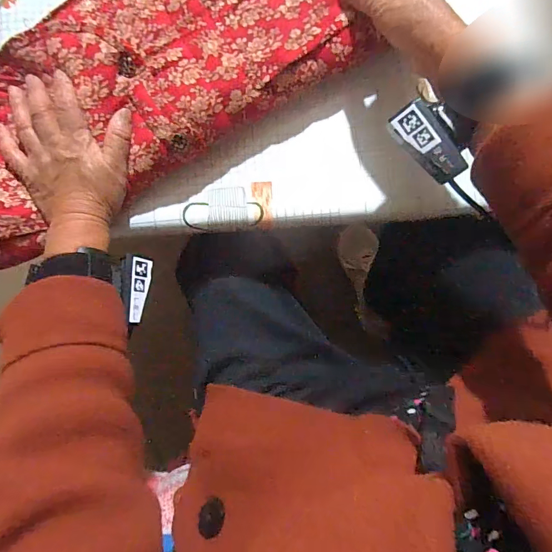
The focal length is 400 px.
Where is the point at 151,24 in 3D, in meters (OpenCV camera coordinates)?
(-0.121, -0.243, 0.358)

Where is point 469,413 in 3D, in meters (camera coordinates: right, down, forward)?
(0.152, 0.107, 0.331)

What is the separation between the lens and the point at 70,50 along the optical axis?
14.05 inches

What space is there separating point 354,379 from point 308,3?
1.234 ft

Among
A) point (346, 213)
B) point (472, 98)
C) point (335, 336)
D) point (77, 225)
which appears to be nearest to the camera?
point (472, 98)

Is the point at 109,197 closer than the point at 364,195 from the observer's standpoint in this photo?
Yes

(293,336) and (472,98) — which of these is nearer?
(472,98)

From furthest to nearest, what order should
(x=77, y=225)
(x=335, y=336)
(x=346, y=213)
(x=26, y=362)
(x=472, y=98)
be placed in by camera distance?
(x=335, y=336)
(x=346, y=213)
(x=77, y=225)
(x=472, y=98)
(x=26, y=362)

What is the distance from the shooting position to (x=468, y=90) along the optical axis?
29.6 cm

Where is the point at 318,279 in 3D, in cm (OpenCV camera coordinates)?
(5.0, 0.3, 47.7)

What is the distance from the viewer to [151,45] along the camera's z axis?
35.9 cm

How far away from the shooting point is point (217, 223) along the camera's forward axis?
0.410 metres

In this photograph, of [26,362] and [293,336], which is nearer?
[26,362]

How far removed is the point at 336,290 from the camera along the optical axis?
1.531ft

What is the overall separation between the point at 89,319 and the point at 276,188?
217 millimetres

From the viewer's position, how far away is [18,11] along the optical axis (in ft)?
1.375

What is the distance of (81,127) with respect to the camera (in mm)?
361

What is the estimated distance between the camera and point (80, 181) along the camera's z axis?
14.01 inches

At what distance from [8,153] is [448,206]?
17.12 inches

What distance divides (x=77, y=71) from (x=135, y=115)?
0.072m

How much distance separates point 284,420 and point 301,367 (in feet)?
0.223

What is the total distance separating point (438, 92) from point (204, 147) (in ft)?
0.705

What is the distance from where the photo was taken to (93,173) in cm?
35.1
